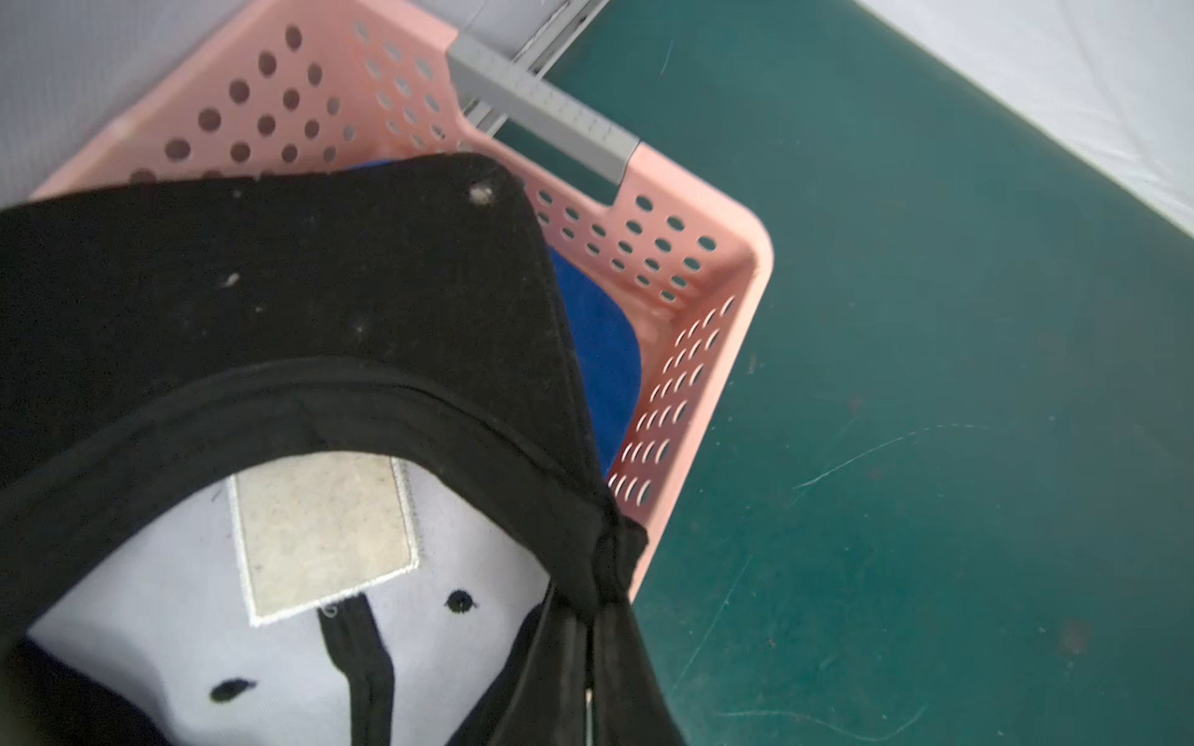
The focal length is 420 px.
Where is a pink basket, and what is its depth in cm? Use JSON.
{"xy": [317, 86], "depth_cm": 17.9}
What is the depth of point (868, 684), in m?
0.20
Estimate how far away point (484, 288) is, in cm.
13.9
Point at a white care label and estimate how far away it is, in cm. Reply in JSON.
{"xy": [321, 508], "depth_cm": 13.5}
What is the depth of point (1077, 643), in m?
0.22
